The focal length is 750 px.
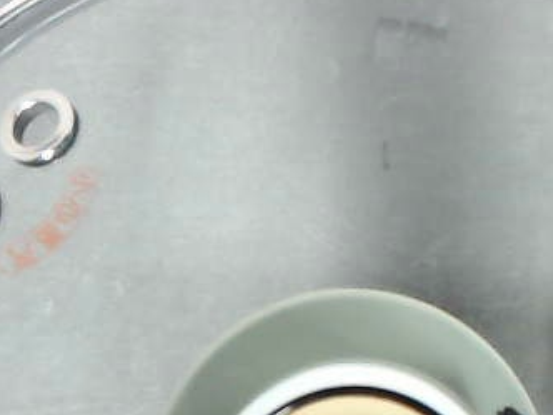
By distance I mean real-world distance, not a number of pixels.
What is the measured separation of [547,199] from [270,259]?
157mm

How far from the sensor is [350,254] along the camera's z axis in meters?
0.426

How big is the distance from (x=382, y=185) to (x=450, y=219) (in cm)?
4.4

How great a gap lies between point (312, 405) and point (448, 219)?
1.083ft

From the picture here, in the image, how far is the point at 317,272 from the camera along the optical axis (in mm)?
419

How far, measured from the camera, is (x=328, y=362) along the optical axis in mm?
113

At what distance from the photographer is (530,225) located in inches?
16.18

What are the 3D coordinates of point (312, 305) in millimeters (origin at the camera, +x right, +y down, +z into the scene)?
(6, 17, 132)

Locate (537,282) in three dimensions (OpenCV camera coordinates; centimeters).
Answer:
(14.5, 4.2, 40.9)

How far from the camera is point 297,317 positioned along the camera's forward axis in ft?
0.426

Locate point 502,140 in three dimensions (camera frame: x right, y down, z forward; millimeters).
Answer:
(124, -37, 407)

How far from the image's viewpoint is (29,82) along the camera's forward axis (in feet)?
0.808

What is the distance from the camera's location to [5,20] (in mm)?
178

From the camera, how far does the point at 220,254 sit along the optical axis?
412 mm

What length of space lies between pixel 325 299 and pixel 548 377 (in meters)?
0.326

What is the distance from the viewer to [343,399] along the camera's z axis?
0.350ft

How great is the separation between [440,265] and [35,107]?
0.781ft
